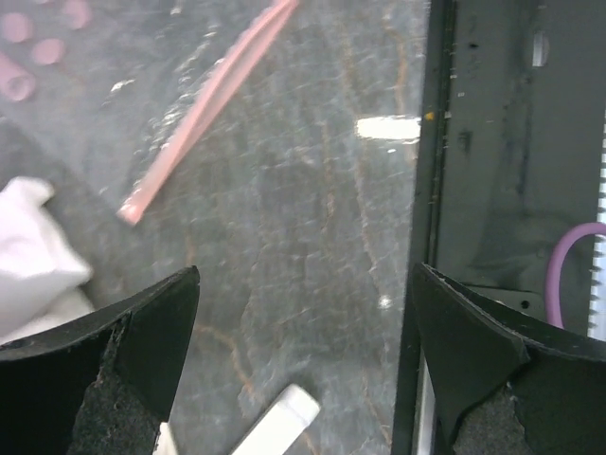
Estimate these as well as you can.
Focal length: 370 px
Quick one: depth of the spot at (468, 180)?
28.4 cm
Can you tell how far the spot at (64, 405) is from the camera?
6.8 cm
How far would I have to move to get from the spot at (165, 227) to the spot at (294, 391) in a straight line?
17.0 cm
